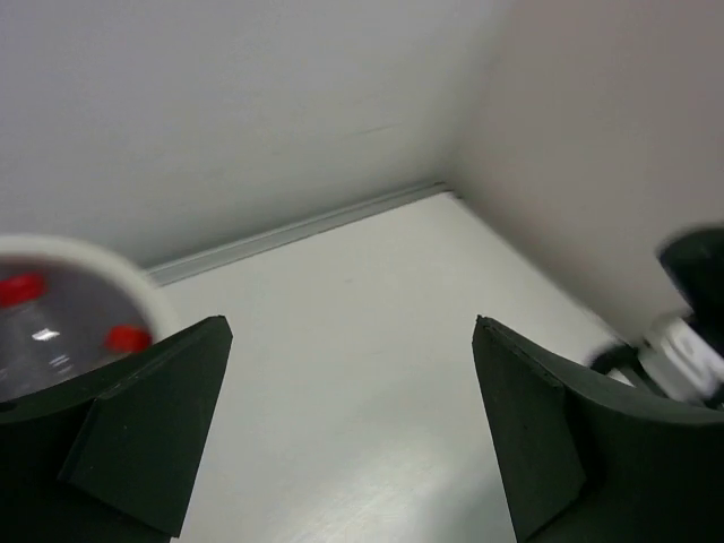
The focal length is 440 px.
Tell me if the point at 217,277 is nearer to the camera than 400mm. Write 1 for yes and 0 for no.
0
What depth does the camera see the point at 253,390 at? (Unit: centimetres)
58.7cm
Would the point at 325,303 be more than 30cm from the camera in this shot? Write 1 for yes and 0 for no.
1
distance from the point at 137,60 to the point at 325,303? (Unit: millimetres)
414mm
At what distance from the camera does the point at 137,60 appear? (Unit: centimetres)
50.7cm
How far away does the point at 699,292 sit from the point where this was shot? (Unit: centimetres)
37.3cm
